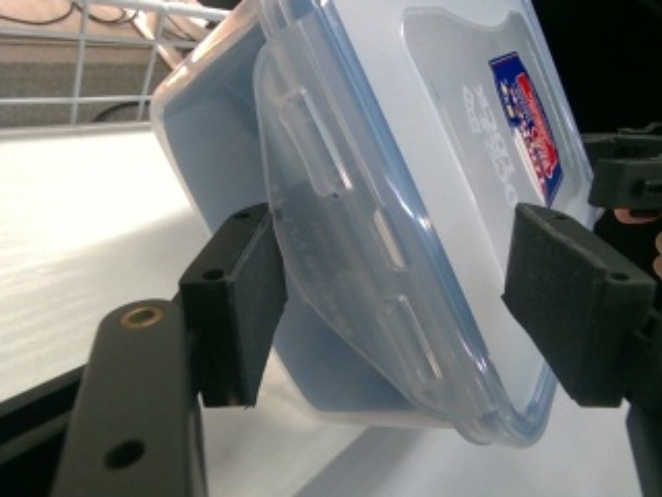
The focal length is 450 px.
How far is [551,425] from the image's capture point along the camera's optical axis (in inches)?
18.80

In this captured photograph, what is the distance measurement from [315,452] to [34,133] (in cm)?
37.5

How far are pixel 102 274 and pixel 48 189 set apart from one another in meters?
0.10

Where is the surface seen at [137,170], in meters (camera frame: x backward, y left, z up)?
(-0.451, 0.187, 0.075)

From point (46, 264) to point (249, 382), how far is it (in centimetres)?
33.6

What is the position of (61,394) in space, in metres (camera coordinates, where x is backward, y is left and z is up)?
(-0.071, 0.041, -0.022)

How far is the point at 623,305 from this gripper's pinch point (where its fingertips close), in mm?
50

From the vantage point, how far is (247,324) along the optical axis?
83 millimetres

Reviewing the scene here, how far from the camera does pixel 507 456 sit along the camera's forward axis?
1.394ft

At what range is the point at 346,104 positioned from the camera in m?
0.10

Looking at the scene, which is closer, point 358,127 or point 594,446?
point 358,127

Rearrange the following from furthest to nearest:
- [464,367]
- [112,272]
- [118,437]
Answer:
1. [112,272]
2. [464,367]
3. [118,437]

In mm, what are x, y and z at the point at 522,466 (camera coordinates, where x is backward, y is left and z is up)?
(-424, -187, -214)

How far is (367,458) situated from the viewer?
362 mm

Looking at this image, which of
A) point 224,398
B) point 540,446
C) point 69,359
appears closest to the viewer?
point 224,398

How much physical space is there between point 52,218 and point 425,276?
1.220 ft

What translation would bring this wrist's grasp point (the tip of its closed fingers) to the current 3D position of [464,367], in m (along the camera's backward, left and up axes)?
(0.002, -0.014, -0.027)

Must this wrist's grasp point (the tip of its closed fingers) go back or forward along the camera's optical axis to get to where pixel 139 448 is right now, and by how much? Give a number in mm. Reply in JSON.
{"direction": "back", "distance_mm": 58}

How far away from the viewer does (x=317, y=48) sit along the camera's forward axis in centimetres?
9.7

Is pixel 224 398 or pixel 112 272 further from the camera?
pixel 112 272

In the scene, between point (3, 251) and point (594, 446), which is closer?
point (3, 251)

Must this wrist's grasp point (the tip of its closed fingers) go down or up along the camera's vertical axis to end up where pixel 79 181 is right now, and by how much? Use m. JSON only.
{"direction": "up", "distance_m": 0.062}

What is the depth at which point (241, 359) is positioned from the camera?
0.08 meters

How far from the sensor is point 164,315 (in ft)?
0.24

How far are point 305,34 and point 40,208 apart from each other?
1.198ft

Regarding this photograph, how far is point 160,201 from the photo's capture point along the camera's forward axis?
436 millimetres

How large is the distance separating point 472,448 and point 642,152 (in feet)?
0.98
